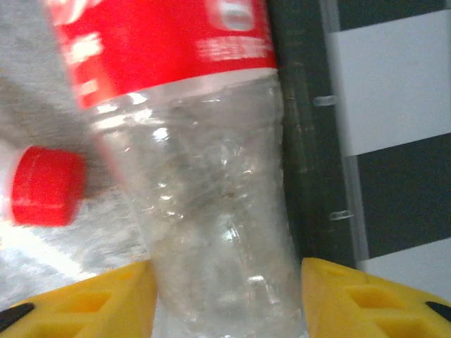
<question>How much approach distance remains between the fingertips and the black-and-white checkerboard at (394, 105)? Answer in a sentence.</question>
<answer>Projected onto the approach axis, the distance from the fingertips to the black-and-white checkerboard at (394, 105) comes to 0.023 metres.</answer>
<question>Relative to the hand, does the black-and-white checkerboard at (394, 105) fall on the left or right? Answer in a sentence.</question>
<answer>Compared with the jaws, the black-and-white checkerboard at (394, 105) is off to the right.</answer>
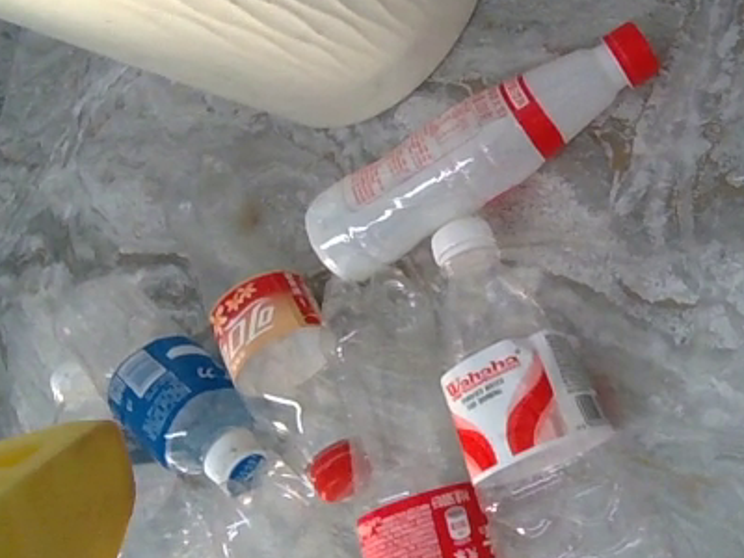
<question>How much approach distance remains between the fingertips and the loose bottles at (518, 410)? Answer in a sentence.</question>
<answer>Projected onto the approach axis, the distance from the fingertips to the loose bottles at (518, 410) comes to 0.163 metres.</answer>
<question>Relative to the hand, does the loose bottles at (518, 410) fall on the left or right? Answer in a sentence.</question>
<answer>Compared with the jaws, the loose bottles at (518, 410) are off to the right.</answer>
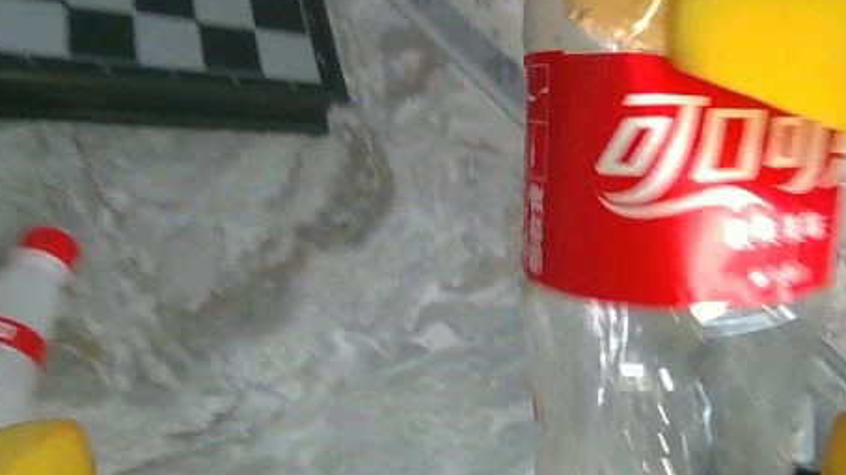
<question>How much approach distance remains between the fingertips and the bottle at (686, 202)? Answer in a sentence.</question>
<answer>Projected onto the approach axis, the distance from the fingertips to the bottle at (686, 202) comes to 0.050 metres.</answer>
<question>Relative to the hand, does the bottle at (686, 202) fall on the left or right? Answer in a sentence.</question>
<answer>Compared with the jaws, the bottle at (686, 202) is off to the right.</answer>
